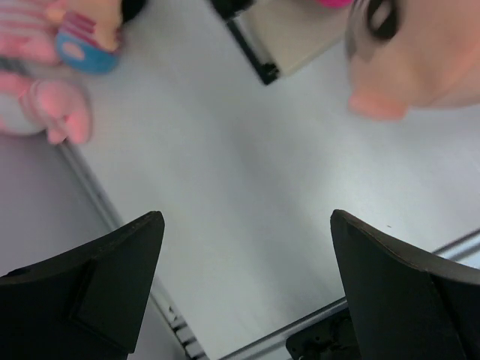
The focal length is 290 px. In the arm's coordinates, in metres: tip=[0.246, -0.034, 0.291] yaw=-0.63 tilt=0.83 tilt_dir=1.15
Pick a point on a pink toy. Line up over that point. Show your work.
Pink toy: pixel (35, 106)
Going straight down, the gripper lands at: (292, 182)
Gap right in the picture ≈ -0.347 m
Gap up in the picture ≈ 0.108 m
Picture right, in the arm's axes = (cos(yaw), sin(yaw)) = (cos(-0.63), sin(-0.63)) = (0.808, -0.589)
Picture up, in the arm's axes = (-sin(yaw), cos(yaw)) = (0.589, 0.808)
Move = gap right × picture right + gap up × picture up = -0.347 × (0.808, -0.589) + 0.108 × (0.589, 0.808) = (-0.217, 0.292) m
Target = tip + move = (0.246, -0.034) + (-0.217, 0.292) = (0.029, 0.258) m
Distance to move = √((-0.217)² + 0.292²) = 0.364 m
Lined up before the move (within 0.02 m)? 0.364 ≥ 0.02, so no
